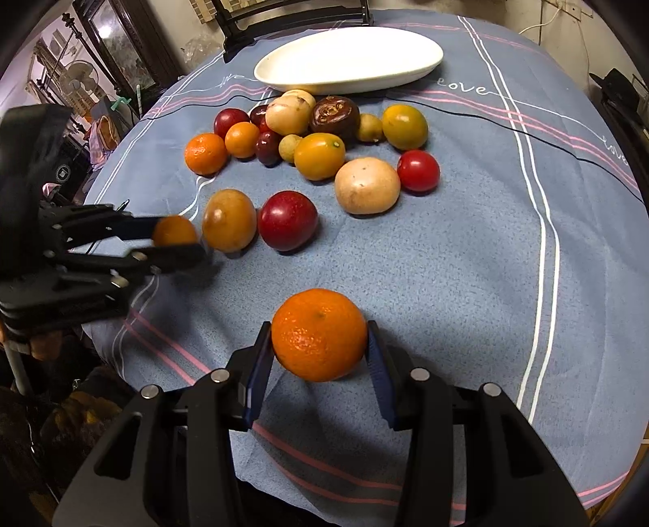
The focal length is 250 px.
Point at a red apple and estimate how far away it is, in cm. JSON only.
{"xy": [287, 223], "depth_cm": 14.8}
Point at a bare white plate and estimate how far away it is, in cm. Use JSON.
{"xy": [348, 59], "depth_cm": 26.8}
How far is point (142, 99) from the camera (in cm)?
114.0
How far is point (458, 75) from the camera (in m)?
0.213
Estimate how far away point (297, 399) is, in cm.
13.1
